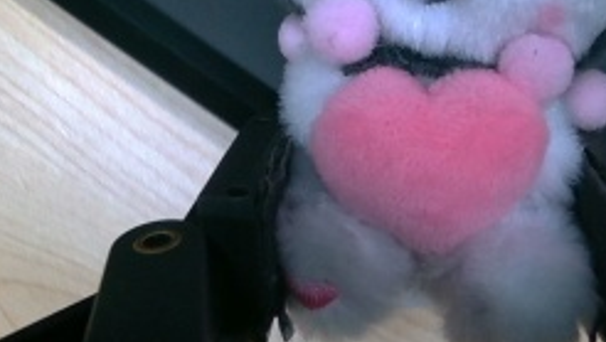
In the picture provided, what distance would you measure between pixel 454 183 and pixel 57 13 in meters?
0.147

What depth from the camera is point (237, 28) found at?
0.163 meters

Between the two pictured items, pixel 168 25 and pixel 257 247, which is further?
pixel 168 25

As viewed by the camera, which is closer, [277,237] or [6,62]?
[277,237]

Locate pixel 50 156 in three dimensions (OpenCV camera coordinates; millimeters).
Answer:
(-77, -5, 177)

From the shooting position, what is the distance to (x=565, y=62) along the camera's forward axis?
0.069 meters

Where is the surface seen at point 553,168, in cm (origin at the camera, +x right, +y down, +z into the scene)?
(3.9, 0.0, 7.9)

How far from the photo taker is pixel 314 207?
0.081 meters

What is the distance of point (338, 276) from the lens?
78 millimetres

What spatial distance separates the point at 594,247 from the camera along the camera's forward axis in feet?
0.246

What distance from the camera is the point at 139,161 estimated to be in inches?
6.82

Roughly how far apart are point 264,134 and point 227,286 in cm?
2.7

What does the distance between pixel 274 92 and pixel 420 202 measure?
3.94 inches

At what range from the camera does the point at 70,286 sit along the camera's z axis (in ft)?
0.599

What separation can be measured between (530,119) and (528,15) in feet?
0.046

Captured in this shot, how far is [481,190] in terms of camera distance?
70 mm

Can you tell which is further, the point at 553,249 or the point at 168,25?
the point at 168,25

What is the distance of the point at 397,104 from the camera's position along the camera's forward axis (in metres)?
0.071

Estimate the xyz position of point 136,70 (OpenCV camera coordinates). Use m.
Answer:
(-0.050, -0.031, 0.169)

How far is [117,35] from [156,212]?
55 mm
